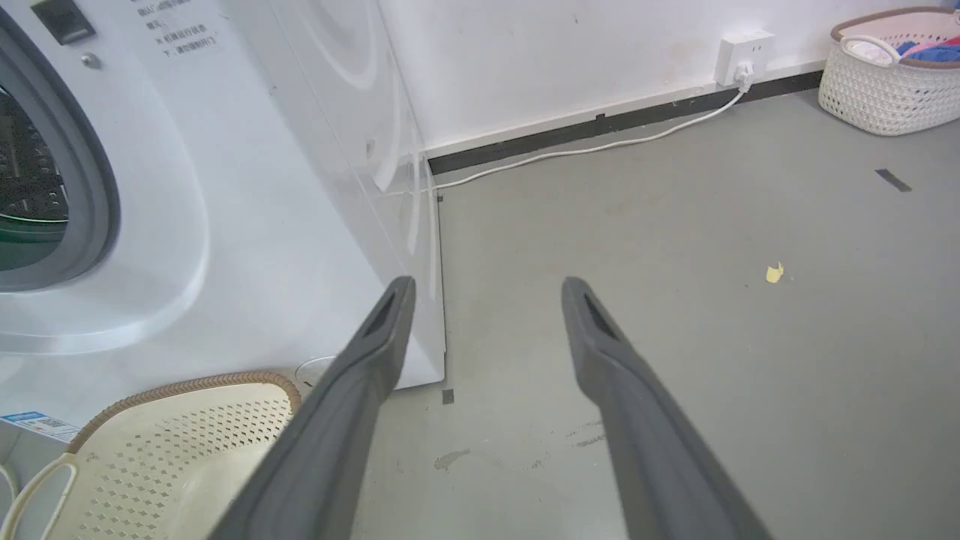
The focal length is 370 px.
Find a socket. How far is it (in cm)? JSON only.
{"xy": [742, 49], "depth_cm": 71.1}
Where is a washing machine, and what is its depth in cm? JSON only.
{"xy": [226, 188], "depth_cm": 24.8}
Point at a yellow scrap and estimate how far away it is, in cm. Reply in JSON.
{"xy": [775, 272], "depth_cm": 53.5}
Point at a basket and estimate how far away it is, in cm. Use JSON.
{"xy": [247, 405], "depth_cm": 43.9}
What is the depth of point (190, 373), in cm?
40.9
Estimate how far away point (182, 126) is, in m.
0.215
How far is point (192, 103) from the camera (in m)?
0.206
